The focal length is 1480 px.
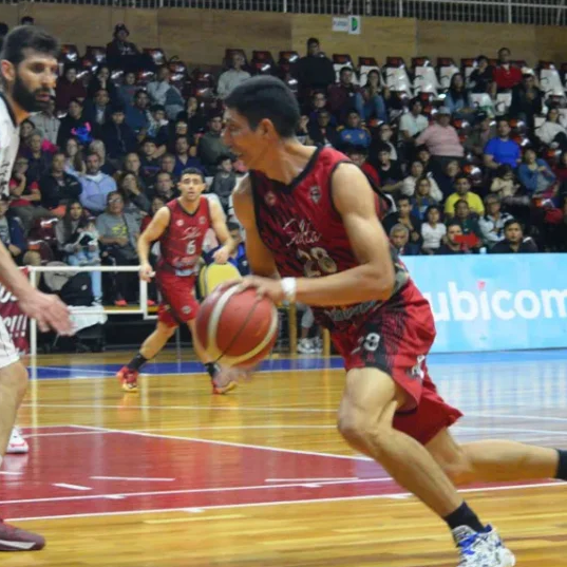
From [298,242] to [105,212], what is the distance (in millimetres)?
13277

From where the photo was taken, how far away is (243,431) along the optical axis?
959 cm

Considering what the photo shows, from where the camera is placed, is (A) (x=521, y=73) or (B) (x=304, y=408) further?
(A) (x=521, y=73)

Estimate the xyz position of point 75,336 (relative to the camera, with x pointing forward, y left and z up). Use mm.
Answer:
(18018, 2531, -642)

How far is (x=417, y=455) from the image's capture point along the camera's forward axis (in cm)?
481

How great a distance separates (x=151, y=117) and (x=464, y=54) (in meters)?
7.94

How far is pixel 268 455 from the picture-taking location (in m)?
8.20

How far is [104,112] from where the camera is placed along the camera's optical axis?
65.5 feet

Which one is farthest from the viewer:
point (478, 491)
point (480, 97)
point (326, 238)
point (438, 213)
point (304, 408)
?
point (480, 97)

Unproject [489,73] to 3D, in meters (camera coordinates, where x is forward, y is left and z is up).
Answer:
(24.94, -3.48, 3.55)

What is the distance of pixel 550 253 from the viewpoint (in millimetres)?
18041

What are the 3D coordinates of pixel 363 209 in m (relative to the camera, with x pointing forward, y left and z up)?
(4.90, -0.27, 0.24)

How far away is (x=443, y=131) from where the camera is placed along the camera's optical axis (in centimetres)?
2244

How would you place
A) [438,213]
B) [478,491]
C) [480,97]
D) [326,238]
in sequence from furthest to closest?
[480,97], [438,213], [478,491], [326,238]

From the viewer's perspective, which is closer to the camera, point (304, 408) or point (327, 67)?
point (304, 408)

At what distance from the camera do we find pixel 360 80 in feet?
79.9

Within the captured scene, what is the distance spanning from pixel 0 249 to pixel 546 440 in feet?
14.7

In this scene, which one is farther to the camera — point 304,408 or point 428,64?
point 428,64

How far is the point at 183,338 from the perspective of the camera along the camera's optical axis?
20.0 meters

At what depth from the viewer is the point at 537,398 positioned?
11651 mm

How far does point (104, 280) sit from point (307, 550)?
12.7m

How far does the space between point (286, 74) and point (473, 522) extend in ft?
60.3

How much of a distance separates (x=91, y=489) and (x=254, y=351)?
2436mm
